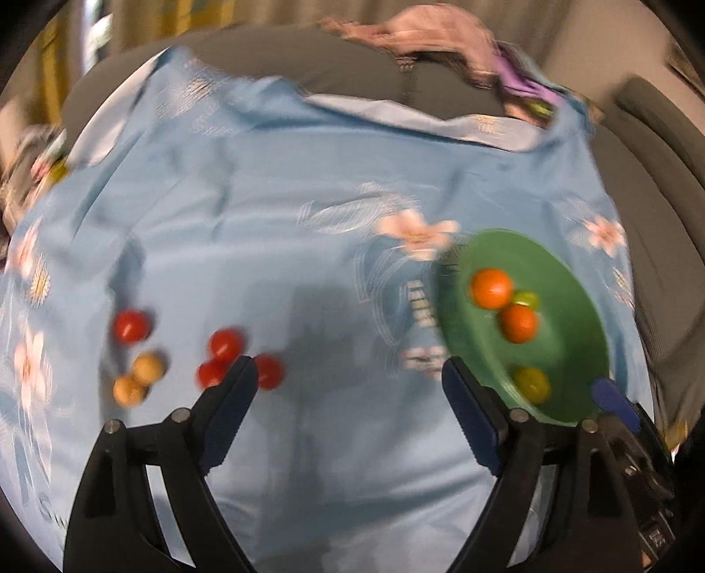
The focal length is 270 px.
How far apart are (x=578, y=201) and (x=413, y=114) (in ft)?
1.51

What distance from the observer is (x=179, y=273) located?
0.22 meters

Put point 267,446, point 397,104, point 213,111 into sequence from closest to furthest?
point 267,446 < point 213,111 < point 397,104

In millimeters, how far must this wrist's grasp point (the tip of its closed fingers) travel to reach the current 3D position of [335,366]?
87

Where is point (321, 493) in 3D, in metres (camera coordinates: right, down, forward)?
(-0.023, 0.146, 0.151)

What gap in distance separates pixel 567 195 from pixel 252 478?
30.79 inches

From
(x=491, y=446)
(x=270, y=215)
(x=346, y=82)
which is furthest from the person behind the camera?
(x=346, y=82)

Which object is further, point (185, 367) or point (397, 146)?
point (397, 146)

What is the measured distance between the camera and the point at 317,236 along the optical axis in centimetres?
26.8

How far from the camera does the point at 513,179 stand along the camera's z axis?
1.586 ft

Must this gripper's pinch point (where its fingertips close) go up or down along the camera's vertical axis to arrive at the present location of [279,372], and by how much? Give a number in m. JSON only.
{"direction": "down", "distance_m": 0.027}

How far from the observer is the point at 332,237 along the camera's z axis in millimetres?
272

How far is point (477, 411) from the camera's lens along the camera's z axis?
7.6cm

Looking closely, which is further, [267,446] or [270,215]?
[270,215]

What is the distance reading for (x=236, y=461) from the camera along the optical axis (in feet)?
0.50

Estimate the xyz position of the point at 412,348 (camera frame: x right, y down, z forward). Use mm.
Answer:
(47, 48, 211)

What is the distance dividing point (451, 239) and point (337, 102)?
0.33 meters

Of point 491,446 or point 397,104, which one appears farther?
point 397,104

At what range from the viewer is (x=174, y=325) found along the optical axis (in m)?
0.20

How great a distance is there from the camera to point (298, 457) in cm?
16.5

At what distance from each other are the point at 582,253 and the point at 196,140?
0.79m

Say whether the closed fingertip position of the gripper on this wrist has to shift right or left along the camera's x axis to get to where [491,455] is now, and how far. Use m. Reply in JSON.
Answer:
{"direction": "right", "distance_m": 0.042}

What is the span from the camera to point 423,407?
18.6cm

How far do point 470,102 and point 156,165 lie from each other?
617mm

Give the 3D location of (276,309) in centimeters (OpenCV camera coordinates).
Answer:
(-6.7, 1.8, 22.9)

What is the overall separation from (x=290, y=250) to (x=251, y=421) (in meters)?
0.16

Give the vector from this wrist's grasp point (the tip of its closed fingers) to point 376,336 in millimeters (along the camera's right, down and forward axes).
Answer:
(21, 7, 102)
